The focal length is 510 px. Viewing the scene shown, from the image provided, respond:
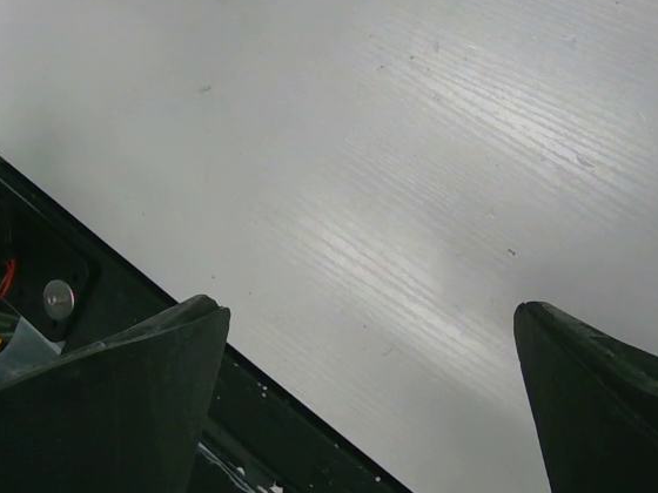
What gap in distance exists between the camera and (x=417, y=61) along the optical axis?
0.894 ft

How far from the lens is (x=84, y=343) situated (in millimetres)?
383

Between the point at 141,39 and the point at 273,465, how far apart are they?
0.293 meters

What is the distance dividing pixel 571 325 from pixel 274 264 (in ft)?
0.724

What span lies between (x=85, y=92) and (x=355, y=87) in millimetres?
208

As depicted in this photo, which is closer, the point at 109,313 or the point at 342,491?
the point at 342,491

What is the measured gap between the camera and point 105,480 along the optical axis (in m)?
0.089

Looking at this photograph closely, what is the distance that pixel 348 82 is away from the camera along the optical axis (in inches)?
11.41

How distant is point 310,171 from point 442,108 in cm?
8.5

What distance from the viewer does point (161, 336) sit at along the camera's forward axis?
112 mm

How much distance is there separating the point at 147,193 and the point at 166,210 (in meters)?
0.020

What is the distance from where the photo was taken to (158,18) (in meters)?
0.346

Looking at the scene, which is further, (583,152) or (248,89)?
(248,89)

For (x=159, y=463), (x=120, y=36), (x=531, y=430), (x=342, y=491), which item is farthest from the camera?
(x=120, y=36)

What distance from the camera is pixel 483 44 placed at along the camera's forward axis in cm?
25.7

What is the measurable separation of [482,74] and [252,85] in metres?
0.140

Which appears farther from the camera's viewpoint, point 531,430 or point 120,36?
point 120,36

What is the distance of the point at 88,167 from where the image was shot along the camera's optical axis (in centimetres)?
37.7

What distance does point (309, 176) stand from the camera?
30.2cm

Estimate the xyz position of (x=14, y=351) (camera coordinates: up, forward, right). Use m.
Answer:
(-0.081, 0.412, -0.241)

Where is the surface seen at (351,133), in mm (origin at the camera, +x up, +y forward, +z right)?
(65, 290, 14)

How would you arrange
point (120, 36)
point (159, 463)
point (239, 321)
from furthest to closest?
point (120, 36)
point (239, 321)
point (159, 463)

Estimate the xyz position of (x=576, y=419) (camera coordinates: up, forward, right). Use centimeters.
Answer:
(-3.6, 10.1, 5.2)
